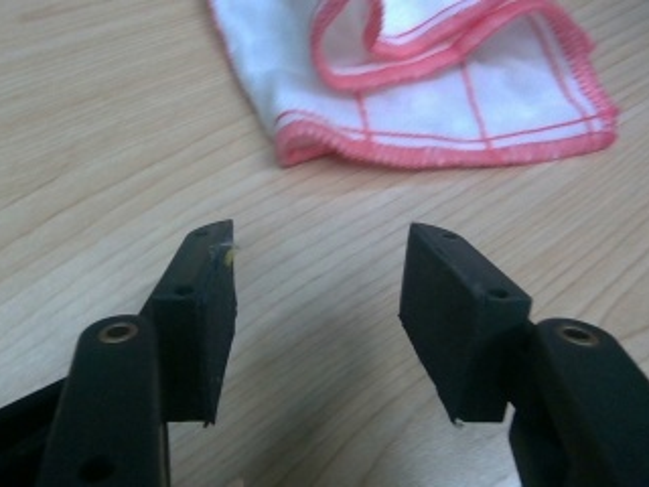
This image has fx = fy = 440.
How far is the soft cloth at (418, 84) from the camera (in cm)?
16.0
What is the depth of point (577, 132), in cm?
15.4
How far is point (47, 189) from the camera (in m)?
0.144
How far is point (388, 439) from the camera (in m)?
0.108
